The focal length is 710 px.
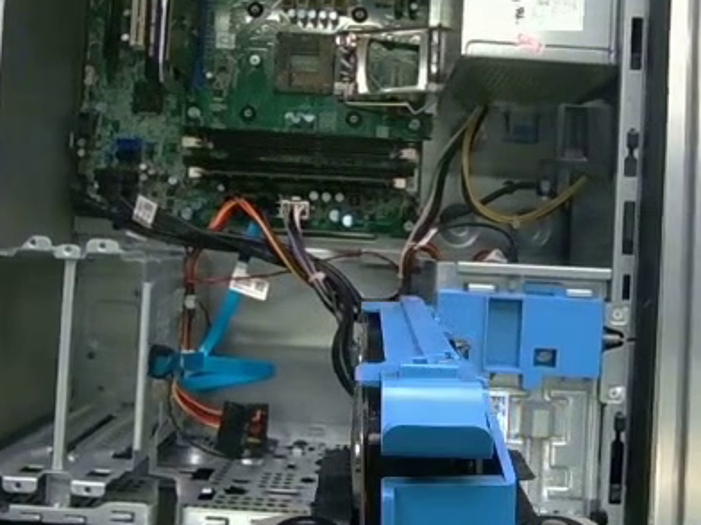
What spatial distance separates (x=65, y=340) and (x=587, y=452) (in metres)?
0.269

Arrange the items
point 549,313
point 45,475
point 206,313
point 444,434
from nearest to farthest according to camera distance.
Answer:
1. point 444,434
2. point 549,313
3. point 45,475
4. point 206,313

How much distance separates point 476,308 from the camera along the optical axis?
0.346 metres

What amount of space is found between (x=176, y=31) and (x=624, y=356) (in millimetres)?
324

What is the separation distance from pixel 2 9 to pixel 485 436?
34.1cm

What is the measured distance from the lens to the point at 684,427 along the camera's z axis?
52.0 centimetres

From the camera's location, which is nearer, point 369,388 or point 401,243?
point 369,388

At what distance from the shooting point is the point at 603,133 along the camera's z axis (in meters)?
0.352

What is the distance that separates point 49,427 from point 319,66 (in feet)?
0.964

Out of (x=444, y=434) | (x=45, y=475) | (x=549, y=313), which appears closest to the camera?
(x=444, y=434)

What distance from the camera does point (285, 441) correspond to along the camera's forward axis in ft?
1.670

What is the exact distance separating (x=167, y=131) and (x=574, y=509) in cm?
35.3

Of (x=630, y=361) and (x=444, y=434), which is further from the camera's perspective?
(x=630, y=361)

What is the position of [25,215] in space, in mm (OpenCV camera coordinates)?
(-187, -28, 412)

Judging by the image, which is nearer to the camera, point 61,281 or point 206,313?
point 206,313

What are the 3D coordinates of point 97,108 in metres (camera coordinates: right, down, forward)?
(-0.179, -0.110, 0.500)

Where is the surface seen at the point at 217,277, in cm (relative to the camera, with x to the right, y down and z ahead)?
(-8.6, 0.9, 46.3)

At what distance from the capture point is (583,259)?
1.403ft

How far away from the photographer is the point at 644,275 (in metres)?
0.343

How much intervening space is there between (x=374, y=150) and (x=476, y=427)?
15.23 inches

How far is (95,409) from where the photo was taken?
49.5cm

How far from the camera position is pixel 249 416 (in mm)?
343

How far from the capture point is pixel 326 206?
1.618 feet
